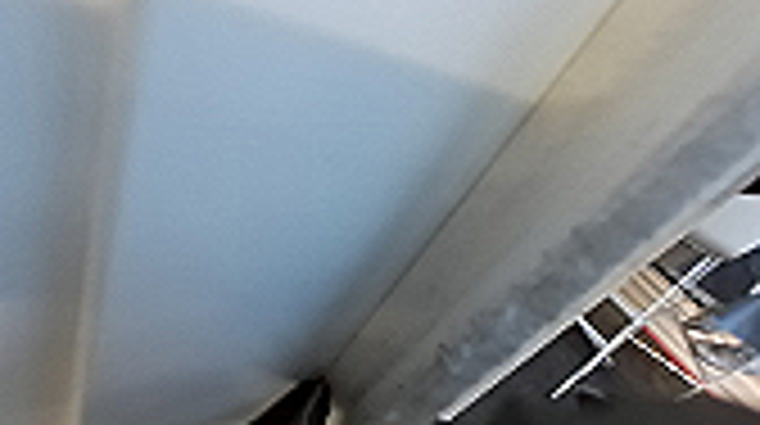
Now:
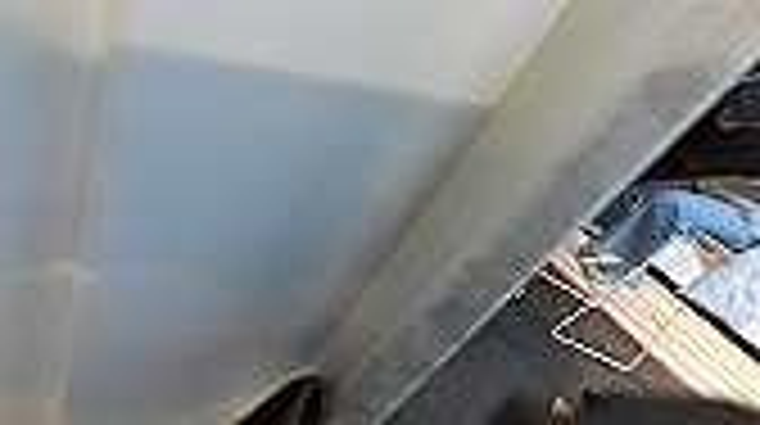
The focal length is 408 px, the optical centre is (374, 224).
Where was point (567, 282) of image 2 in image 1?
[665, 354]
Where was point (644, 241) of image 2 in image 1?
out of view
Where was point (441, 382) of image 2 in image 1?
out of view
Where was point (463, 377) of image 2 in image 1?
out of view
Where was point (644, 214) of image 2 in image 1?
out of view
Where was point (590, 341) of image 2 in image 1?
out of view
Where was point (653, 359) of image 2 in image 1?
out of view
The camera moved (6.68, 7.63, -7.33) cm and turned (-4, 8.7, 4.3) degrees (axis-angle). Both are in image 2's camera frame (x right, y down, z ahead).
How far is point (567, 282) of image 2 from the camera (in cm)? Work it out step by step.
Same point in image 1: (665, 354)
Lens distortion: small
Without the rotation = (665, 354) rotated by (4, -8.7, -4.3) degrees = (583, 296)
Disparity in x = 583 − 567 = 16 px
Pixels from centre = 583 − 374 = 209 px
Depth = (focal length × move right − pixels from centre × move ahead) / disparity = (408 × 6.68 − 209 × (-7.33)) / 16 = (2725.44 − (-1531.97)) / 16 = 4257.41 / 16 = 266.1 cm
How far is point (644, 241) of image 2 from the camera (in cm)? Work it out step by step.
Same point in image 1: out of view, so can't triangulate
Estimated depth ≈ 175.1 cm
